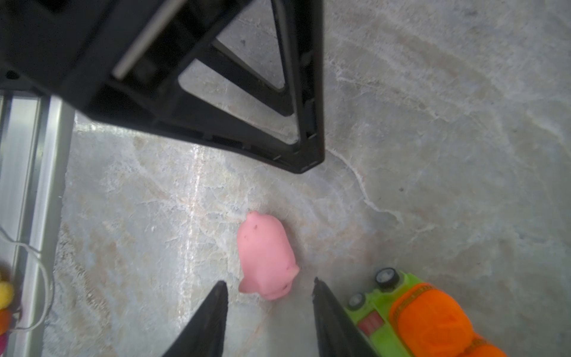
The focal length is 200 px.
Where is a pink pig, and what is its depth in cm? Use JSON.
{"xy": [265, 256], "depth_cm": 10.6}
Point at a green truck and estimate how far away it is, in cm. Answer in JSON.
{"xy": [414, 315], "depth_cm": 9.2}
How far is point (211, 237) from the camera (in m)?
0.134
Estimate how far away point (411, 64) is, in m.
0.134
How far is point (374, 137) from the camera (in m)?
0.132
